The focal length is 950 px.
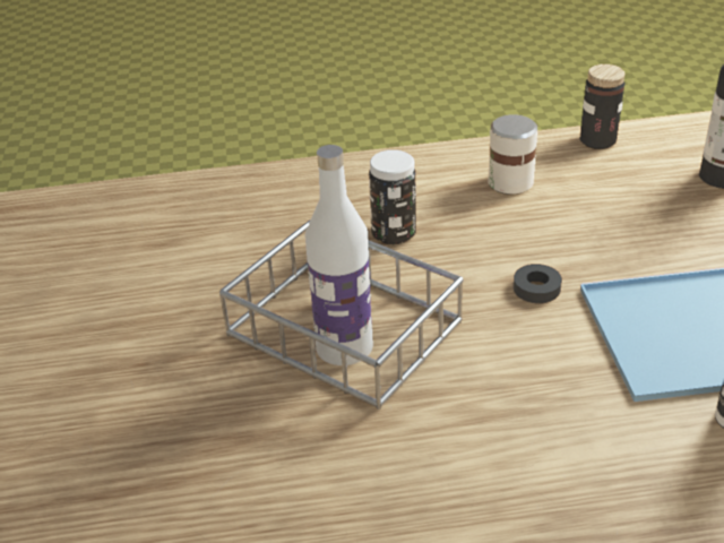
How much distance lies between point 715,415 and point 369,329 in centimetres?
43.6

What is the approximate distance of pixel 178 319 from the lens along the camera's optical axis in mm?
1331

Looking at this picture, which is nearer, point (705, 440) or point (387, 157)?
point (705, 440)

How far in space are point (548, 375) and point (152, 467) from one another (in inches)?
19.84

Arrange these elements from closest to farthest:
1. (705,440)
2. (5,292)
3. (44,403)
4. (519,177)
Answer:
1. (705,440)
2. (44,403)
3. (5,292)
4. (519,177)

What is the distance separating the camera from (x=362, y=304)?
119.5cm

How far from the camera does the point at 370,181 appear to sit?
1397mm

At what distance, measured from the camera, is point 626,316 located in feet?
4.232

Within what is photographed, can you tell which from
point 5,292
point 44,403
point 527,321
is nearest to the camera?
point 44,403

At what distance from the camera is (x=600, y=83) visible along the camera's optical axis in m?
1.564

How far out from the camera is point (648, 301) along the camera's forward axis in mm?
1312

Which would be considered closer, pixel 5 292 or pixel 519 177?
pixel 5 292

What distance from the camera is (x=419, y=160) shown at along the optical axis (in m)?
1.640

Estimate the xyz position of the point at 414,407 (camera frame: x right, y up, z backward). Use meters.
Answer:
(0.065, -0.169, -1.177)

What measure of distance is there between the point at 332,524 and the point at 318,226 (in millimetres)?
342

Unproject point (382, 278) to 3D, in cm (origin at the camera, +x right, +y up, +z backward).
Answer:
(3.1, -1.1, -138.3)

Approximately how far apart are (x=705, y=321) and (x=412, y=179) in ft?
1.481

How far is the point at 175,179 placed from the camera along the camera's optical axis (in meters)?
1.625

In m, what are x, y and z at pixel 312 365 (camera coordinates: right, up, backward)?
(-0.063, -0.121, -1.212)

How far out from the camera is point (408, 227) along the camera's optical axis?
1.432 m

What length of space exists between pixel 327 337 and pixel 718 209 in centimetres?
70.0

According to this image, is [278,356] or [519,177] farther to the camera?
[519,177]

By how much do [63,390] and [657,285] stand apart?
822mm
